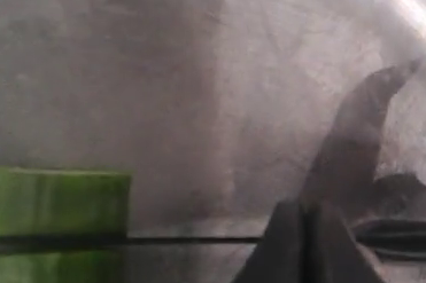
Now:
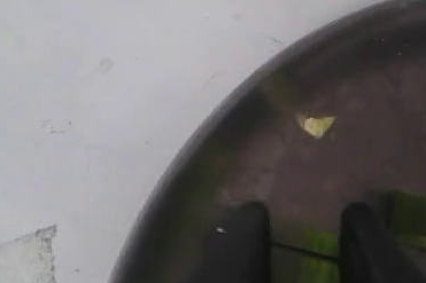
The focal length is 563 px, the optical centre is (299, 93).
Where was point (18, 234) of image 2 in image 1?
out of view
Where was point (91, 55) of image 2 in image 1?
out of view
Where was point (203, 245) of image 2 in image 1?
on the gripper
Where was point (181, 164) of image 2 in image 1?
out of view
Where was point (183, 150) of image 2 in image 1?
out of view
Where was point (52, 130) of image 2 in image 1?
out of view
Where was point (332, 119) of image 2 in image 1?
out of view
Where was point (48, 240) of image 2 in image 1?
out of view
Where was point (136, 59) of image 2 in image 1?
out of view
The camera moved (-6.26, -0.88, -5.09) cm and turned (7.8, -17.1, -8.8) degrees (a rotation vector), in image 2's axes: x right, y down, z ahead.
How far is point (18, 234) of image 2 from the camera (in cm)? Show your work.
Same point in image 1: out of view, so can't triangulate
Estimated depth ≈ 16.4 cm
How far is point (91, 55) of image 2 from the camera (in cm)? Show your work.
Same point in image 1: out of view, so can't triangulate
Estimated depth ≈ 17.9 cm
